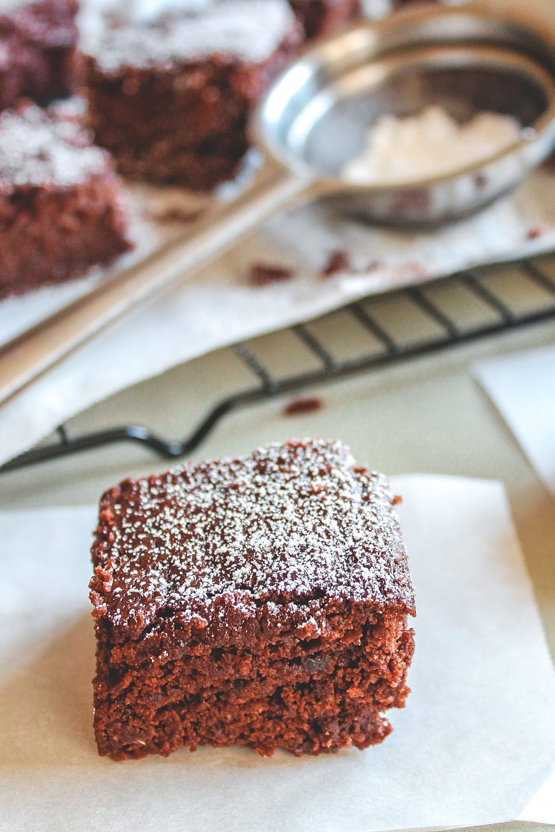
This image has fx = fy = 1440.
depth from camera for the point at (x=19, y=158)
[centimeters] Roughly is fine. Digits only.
34
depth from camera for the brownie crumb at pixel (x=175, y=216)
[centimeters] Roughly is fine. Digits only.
37
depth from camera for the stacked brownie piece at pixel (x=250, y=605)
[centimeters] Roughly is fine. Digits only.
24
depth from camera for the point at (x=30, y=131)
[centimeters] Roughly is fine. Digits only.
36
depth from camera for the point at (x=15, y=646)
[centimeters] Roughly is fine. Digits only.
27
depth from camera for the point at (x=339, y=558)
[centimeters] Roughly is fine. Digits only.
25
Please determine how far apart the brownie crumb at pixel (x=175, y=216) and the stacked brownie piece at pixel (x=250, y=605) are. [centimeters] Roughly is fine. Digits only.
16
